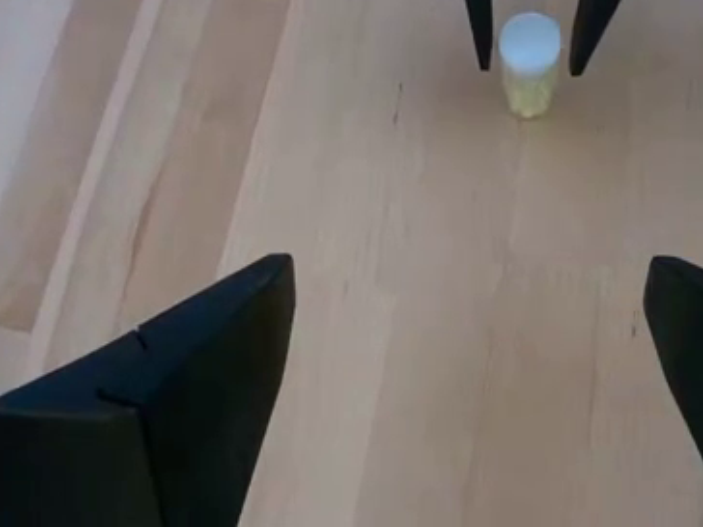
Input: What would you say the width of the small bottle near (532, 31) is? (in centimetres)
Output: 2.1 cm.
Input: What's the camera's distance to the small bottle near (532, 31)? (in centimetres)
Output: 25.5 cm.
